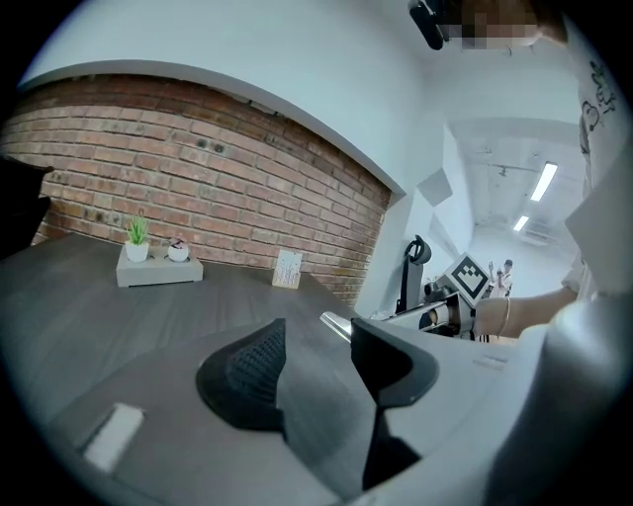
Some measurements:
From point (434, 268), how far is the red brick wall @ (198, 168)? Estimated: 299.1 cm.
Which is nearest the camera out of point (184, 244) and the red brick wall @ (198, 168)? I'd say point (184, 244).
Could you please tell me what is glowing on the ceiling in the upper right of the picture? Those are long, bright ceiling lights.
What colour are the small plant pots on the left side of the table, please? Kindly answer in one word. White
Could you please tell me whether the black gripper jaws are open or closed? The black gripper jaws are open, with a gap between them.
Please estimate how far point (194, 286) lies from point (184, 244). The distance is about 12.1 cm.
